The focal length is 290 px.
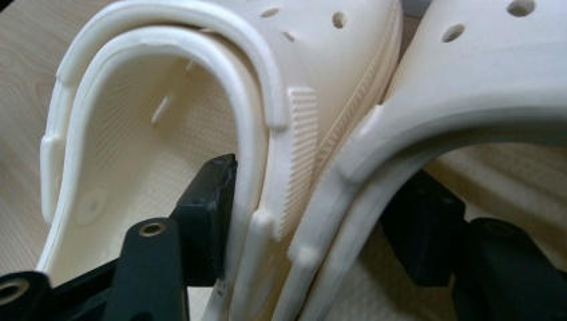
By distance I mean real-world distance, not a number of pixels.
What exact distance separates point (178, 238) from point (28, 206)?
0.20 meters

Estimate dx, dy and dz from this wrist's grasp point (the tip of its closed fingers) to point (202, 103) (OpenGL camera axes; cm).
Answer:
(-6.1, 4.3, -7.5)

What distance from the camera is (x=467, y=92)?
0.137 feet

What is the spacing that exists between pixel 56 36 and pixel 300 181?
312mm

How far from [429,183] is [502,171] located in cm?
8.2

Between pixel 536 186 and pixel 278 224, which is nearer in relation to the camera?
pixel 278 224

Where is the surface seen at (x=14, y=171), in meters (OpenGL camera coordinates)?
(-0.194, -0.008, -0.208)

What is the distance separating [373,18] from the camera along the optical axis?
0.10 m

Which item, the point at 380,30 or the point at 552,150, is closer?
the point at 380,30

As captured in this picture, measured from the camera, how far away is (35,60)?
0.844ft

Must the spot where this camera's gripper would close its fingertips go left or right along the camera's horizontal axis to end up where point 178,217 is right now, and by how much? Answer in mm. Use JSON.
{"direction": "left", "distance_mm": 33}

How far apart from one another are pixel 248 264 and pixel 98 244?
0.335ft

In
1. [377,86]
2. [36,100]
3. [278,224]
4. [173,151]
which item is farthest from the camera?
[36,100]

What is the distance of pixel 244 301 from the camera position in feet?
0.24

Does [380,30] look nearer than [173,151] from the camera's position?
Yes

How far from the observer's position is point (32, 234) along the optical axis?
18.1cm

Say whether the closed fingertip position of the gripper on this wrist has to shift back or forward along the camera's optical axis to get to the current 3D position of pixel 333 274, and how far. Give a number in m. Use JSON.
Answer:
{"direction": "back", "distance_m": 0.032}

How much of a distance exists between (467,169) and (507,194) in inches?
0.74

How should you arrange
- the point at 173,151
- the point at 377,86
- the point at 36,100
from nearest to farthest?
the point at 377,86, the point at 173,151, the point at 36,100

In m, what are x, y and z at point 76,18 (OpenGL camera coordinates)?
(-0.193, 0.133, -0.270)

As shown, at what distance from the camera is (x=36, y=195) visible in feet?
0.63

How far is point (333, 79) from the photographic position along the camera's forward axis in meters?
0.08

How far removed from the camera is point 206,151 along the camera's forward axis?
174mm

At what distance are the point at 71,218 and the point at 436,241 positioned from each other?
0.442 ft

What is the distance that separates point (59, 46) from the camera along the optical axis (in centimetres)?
25.8

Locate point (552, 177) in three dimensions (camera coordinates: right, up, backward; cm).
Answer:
(11.8, -0.7, -12.7)

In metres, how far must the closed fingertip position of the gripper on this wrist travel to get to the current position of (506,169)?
0.10
